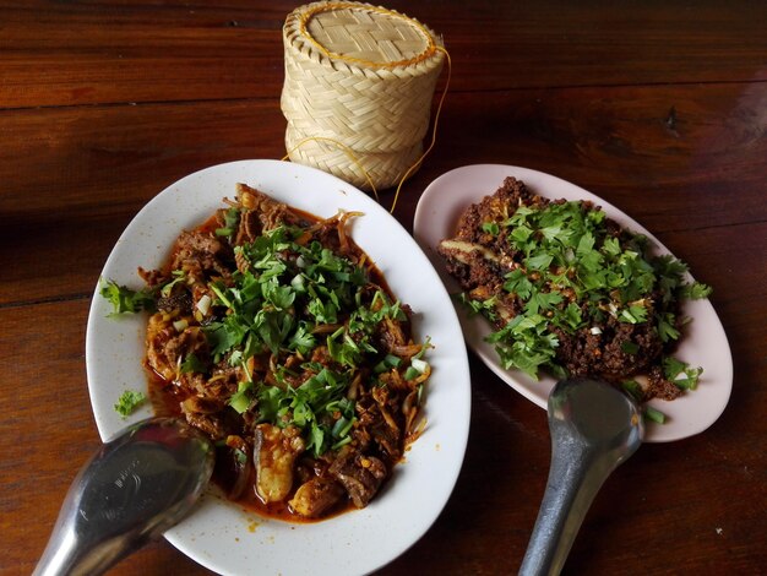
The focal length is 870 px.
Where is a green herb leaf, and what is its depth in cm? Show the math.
Location: (126, 298)
Edges: (99, 291), (156, 306)
Apparent size = sqrt((156 - 99)^2 + (306 - 291)^2) = 59 px
Physical size: about 3.4 cm
Depth = focal length * physical size / apparent size = 870 * 3.4 / 59 = 50.1 cm
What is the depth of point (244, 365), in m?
0.507
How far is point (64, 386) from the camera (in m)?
0.499
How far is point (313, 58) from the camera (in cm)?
55.8
